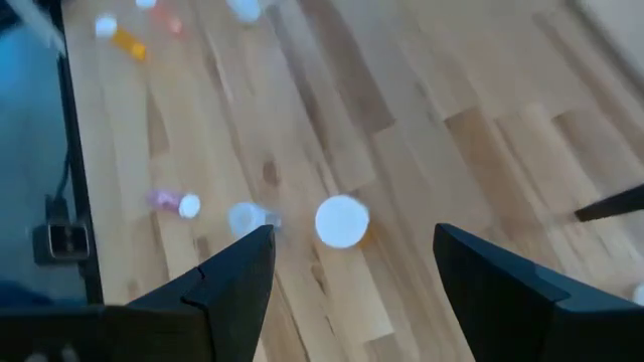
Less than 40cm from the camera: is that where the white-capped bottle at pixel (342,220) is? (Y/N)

Y.

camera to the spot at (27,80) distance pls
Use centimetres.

52.2

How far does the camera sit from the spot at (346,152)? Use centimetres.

36.6

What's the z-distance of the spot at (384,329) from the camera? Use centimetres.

31.3

